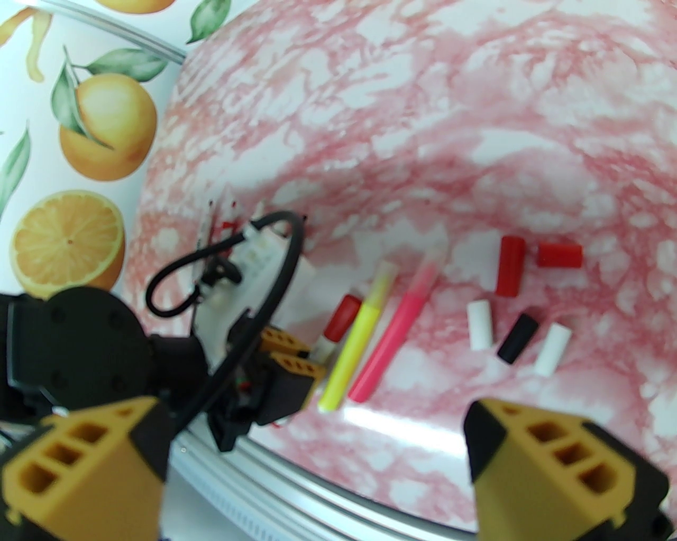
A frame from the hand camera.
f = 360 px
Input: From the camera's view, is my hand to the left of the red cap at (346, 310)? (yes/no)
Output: yes
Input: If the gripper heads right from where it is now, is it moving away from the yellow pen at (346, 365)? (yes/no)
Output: no
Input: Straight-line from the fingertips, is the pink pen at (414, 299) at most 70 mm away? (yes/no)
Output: no
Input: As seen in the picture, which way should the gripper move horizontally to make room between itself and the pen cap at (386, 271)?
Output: left
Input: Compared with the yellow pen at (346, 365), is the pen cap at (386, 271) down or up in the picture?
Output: up
